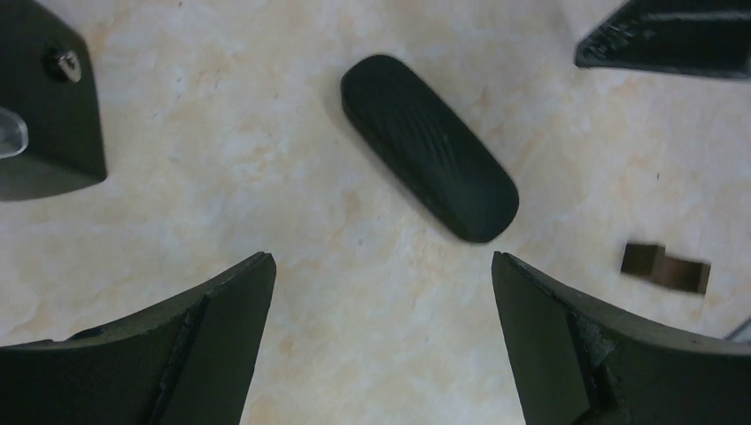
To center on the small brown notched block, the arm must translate right.
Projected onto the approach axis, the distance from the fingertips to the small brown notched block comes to 0.090 m.
